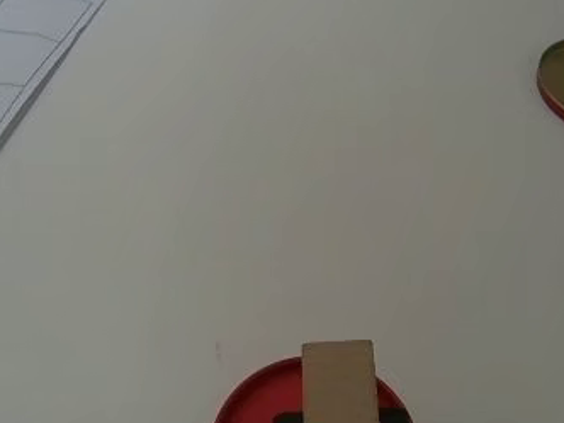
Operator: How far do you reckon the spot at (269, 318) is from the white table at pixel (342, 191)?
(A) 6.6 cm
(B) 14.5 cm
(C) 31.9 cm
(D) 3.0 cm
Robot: A
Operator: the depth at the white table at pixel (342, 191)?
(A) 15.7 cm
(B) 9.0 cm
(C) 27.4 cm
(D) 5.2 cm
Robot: C
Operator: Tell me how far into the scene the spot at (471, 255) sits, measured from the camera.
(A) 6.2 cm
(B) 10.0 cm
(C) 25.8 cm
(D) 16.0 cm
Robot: C
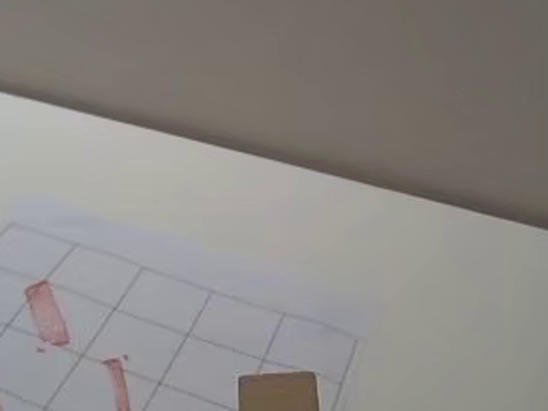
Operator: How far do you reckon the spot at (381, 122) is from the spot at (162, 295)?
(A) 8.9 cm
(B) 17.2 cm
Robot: B
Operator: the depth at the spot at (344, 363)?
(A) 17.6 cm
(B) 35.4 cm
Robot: B
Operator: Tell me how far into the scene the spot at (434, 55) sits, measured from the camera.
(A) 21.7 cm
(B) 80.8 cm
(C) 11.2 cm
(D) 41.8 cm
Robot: D
